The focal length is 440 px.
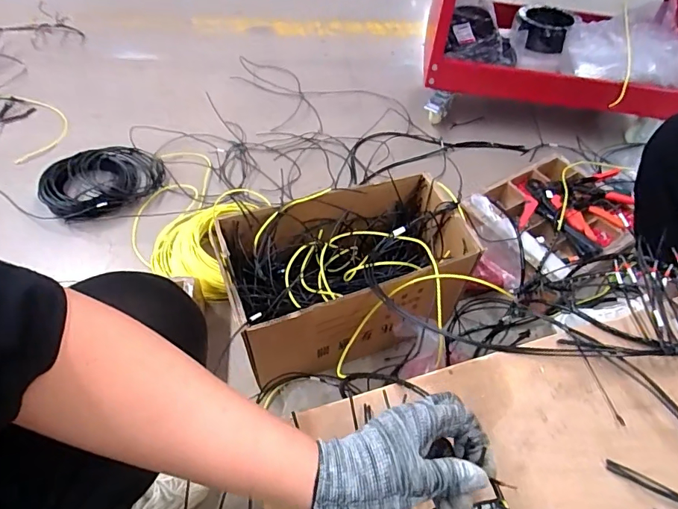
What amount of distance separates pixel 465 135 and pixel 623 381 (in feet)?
3.006

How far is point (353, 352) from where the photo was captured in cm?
81.0

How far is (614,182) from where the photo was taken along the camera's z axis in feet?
3.300

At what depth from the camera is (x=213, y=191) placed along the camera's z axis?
1092 millimetres

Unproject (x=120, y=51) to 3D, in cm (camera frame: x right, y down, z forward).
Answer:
(-68.7, -63.9, 139.1)

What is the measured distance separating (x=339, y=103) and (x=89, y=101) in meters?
0.698

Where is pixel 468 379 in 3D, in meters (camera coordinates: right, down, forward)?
(0.151, 0.145, 0.515)

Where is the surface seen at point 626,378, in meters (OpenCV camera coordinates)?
(0.342, 0.147, 0.526)

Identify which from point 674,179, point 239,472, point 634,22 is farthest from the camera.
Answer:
point 634,22

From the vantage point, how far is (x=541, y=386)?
51.3 centimetres

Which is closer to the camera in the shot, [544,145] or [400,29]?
[544,145]

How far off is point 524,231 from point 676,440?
1.610 ft

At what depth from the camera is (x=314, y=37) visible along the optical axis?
5.091 feet

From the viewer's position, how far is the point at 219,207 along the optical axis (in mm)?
952

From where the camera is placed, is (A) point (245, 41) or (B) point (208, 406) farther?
(A) point (245, 41)

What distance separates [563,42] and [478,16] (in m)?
0.271

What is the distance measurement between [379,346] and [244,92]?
896 mm

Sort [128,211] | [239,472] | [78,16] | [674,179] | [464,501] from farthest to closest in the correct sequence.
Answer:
[78,16]
[128,211]
[674,179]
[464,501]
[239,472]

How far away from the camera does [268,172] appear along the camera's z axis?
1.122 meters

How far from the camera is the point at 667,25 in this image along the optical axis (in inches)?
44.29

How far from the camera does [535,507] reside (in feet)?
1.451

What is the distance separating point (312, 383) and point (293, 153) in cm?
67.1
